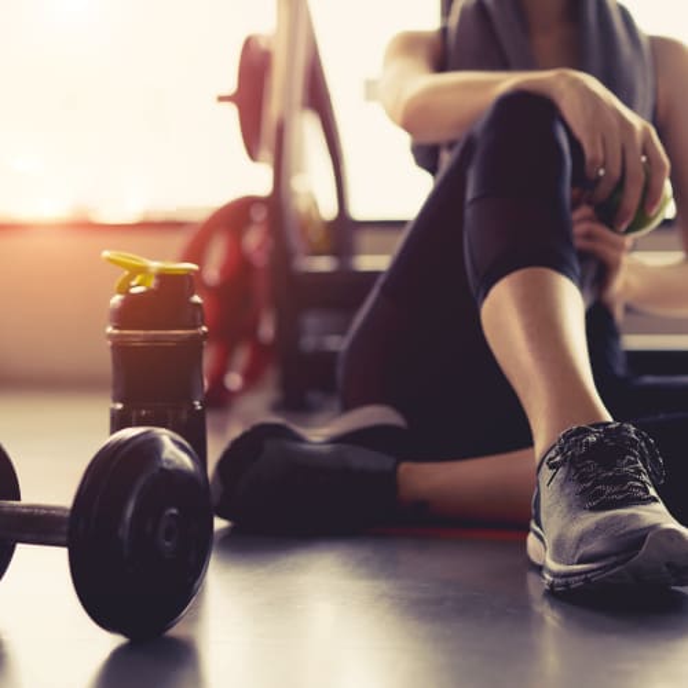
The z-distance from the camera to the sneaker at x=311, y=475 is one hundred seventy-four centimetres.
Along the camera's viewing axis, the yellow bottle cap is one hundred fifty-two centimetres out.
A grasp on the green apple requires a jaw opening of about seven centimetres.
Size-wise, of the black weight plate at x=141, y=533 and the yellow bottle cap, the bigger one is the black weight plate.
